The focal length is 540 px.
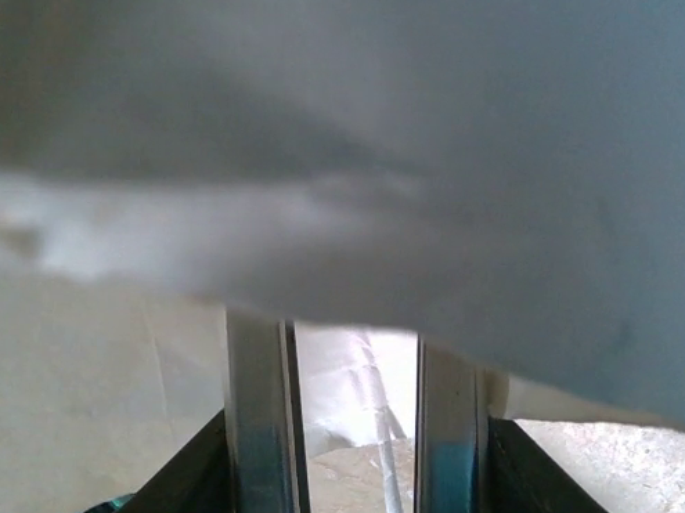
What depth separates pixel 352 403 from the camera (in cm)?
22.3

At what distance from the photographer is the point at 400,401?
215 millimetres

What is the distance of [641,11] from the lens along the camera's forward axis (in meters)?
0.13

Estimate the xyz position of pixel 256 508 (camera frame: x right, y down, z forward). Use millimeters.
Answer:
(-12, 35, 75)

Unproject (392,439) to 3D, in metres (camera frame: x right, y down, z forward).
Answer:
(0.020, 0.074, 0.220)

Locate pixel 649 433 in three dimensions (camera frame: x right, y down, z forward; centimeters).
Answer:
(9.6, 5.5, 16.7)

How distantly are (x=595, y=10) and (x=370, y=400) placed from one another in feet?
0.52

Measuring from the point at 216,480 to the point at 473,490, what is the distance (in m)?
0.04

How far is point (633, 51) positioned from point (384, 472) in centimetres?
17.9

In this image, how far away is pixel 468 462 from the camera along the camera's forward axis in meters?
0.08

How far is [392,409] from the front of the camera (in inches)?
8.54

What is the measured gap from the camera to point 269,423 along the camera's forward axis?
7.7cm

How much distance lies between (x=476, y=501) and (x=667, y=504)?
132mm

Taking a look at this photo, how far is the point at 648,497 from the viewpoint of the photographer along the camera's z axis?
17.2 cm

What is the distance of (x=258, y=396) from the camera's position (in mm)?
79

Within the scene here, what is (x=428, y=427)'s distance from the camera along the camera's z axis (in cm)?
7.7
